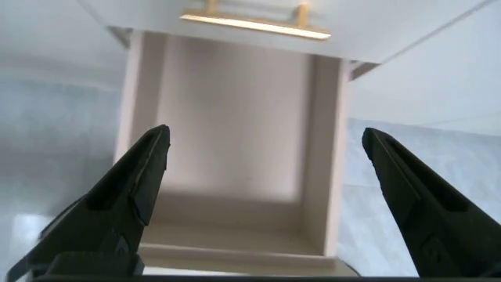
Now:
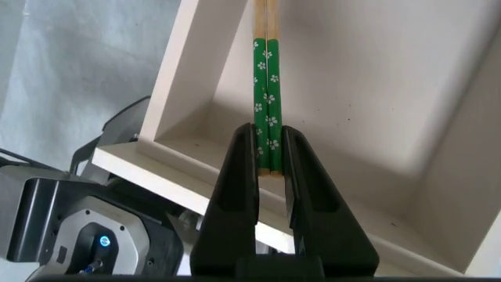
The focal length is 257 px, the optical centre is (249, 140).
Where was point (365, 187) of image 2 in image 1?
[272, 218]
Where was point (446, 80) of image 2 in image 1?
[296, 136]
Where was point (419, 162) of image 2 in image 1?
[298, 191]
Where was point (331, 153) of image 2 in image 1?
[242, 203]
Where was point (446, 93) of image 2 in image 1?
[298, 145]
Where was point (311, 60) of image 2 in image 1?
[210, 143]
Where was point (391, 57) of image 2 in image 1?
[260, 130]
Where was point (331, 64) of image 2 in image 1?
[224, 143]
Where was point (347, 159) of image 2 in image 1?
[254, 203]
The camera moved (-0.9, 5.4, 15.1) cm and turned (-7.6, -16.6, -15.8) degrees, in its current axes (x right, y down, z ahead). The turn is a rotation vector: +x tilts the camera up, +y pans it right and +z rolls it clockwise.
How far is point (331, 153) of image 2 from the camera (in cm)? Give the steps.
In image 1: (242, 203)
Lens distortion: small
Without the rotation = (242, 203) rotated by (7.6, 16.6, 15.8) degrees = (304, 175)
Disparity in x = 304 - 331 = -27 px
Pixels from centre = 304 - 249 = 55 px
Depth = (focal length · move right - pixels from centre · move ahead) / disparity = (257 · (-0.9) - 55 · 15.1) / (-27) = (-231.3 - 830.5) / (-27) = -1061.8 / (-27) = 39.3 cm
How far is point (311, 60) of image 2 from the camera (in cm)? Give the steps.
In image 1: (210, 143)
Lens distortion: small
Without the rotation = (210, 143) rotated by (7.6, 16.6, 15.8) degrees = (290, 108)
Disparity in y = 108 - 60 = 48 px
Pixels from centre = 108 - 140 = -32 px
Depth = (focal length · move down - pixels from centre · move ahead) / disparity = (257 · 5.4 - (-32) · 15.1) / 48 = (1387.8 - (-483.2)) / 48 = 1871 / 48 = 39.0 cm
